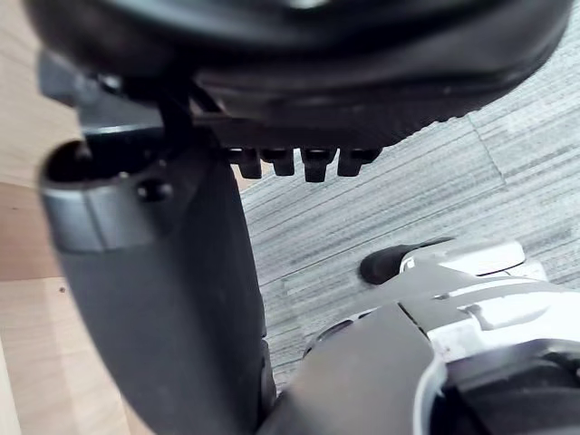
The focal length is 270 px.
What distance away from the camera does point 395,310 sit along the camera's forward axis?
0.092 meters

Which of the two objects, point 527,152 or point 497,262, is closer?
point 497,262

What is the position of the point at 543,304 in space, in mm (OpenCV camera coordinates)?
(62, 22, 68)

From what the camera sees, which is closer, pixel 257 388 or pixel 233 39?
pixel 233 39

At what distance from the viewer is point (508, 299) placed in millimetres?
72

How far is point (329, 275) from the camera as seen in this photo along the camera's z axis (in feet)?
1.958

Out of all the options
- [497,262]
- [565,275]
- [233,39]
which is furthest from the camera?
[565,275]

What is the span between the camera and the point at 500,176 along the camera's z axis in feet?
1.686

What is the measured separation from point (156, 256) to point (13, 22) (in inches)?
10.72

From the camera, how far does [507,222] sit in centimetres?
50.5

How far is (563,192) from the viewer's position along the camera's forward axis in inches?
18.97

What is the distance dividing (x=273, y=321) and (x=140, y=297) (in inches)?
24.40

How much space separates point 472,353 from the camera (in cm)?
6.6

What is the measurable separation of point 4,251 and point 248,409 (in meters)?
0.536

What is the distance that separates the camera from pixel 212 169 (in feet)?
0.198

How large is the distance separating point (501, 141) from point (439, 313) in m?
0.586

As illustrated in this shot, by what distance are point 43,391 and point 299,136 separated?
0.751 m

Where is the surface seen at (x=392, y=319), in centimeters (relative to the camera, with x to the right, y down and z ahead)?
(3.1, 3.2, 8.7)

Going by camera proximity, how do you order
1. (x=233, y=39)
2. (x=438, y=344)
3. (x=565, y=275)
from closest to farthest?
(x=233, y=39)
(x=438, y=344)
(x=565, y=275)

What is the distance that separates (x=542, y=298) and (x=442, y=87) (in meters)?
0.060

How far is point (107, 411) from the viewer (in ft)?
1.979

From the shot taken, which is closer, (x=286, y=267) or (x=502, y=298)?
(x=502, y=298)

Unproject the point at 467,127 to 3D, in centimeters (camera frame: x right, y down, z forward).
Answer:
(33.5, -18.0, 53.7)
